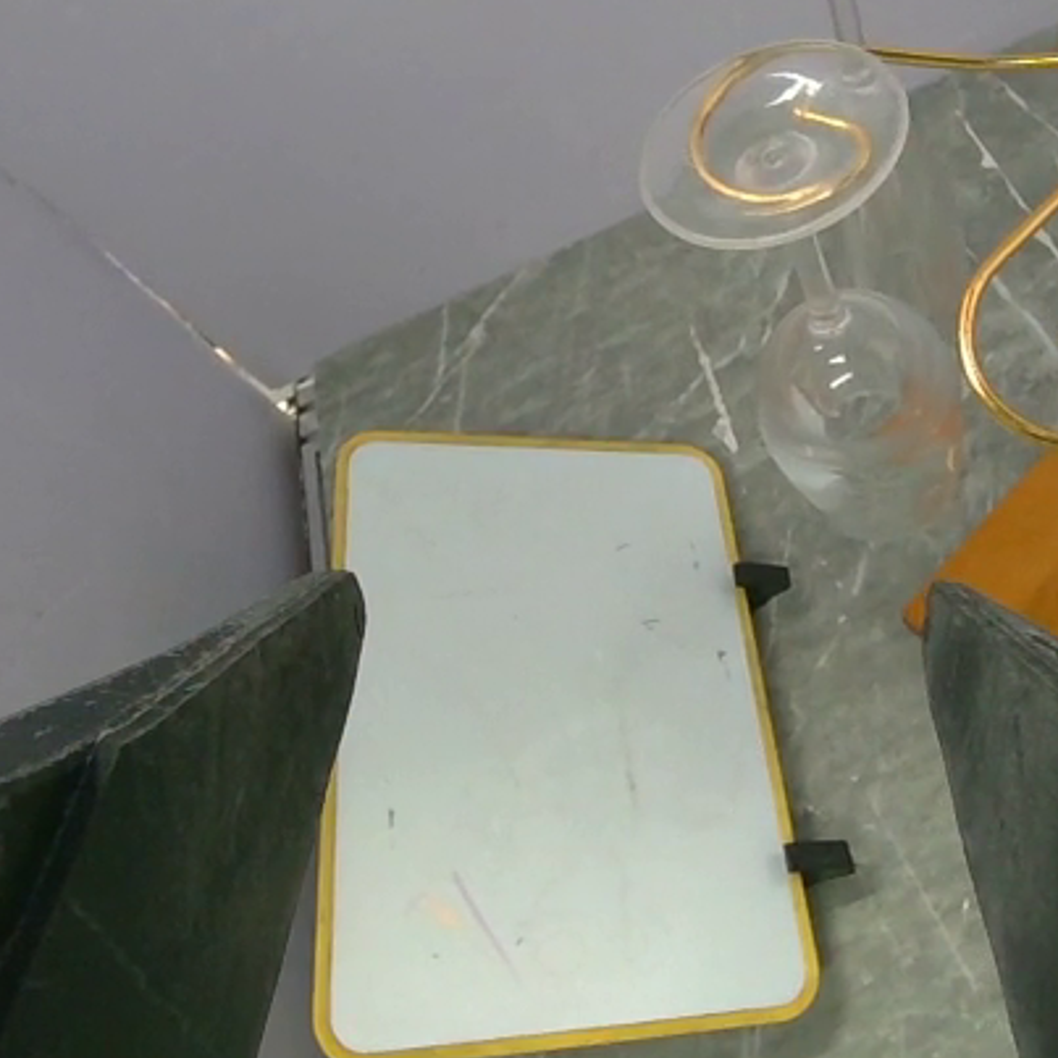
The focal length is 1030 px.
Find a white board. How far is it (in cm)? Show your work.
Pixel: (560, 820)
Endpoints: (565, 444), (565, 1046)
Apparent span = 1046 - 444 = 602 px
True span: about 29.3 cm
Distance = focal length * true span / apparent span = 1030 * 29.3 / 602 = 50.1 cm
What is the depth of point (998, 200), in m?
0.65
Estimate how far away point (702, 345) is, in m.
0.67
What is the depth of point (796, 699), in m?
0.54
